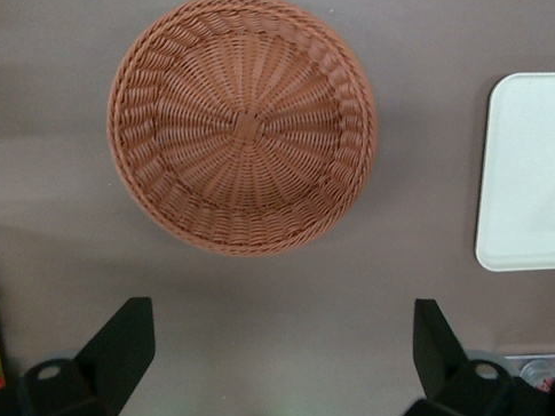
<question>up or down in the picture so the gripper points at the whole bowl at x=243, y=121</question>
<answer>up</answer>
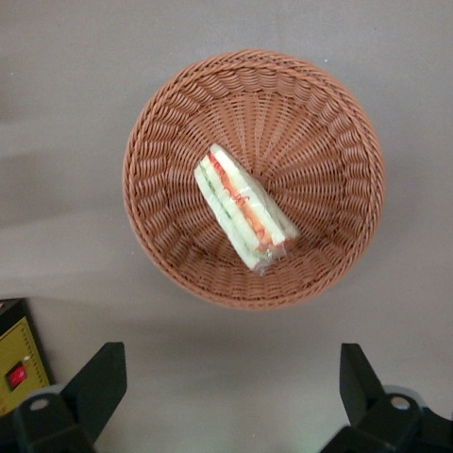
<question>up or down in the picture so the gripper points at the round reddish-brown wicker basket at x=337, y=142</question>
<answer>up</answer>
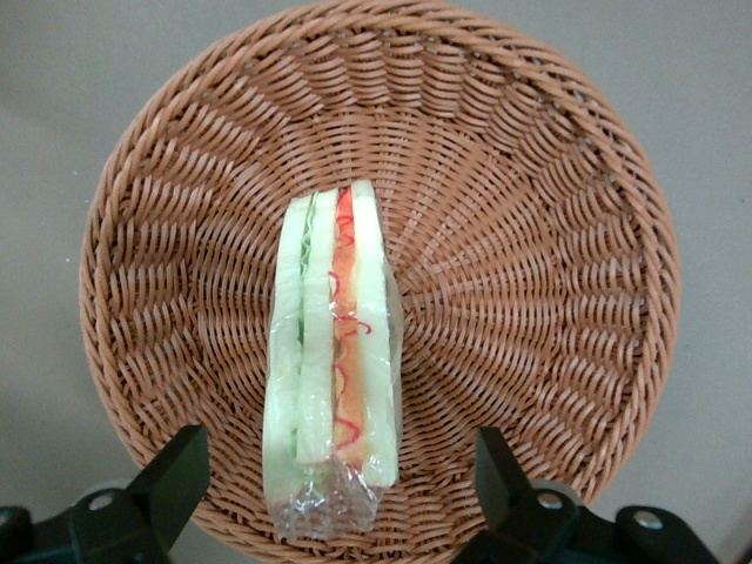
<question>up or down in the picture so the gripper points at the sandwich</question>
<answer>up</answer>
